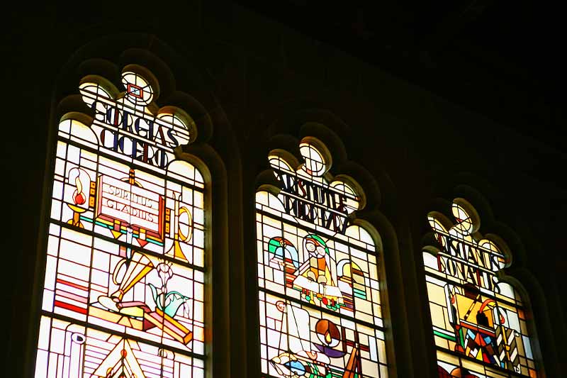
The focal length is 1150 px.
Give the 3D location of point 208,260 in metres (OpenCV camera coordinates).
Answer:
(-0.59, 0.57, 9.13)

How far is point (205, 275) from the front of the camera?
9.06 meters

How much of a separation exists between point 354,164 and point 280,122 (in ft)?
2.78

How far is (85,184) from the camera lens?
29.0ft

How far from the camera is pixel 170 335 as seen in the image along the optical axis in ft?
28.0

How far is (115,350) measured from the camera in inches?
322

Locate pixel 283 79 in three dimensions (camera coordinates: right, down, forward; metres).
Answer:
(0.00, -1.02, 10.68)

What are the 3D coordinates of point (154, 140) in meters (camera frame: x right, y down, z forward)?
(-1.07, -0.41, 9.54)

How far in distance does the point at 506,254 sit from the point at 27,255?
5.27 m

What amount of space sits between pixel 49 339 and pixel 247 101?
322cm

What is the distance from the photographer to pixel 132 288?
28.1ft

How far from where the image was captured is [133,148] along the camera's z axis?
30.6 ft

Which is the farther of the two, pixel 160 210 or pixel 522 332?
pixel 522 332

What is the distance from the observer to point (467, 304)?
10.6 m

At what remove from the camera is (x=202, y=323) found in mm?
8805

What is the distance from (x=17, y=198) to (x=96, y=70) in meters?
1.76

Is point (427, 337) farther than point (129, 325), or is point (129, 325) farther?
point (427, 337)

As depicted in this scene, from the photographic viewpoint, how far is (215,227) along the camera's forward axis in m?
9.30

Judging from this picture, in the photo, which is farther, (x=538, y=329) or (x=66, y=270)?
(x=538, y=329)

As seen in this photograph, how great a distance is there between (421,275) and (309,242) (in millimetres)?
1137

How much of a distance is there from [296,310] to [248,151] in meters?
1.49
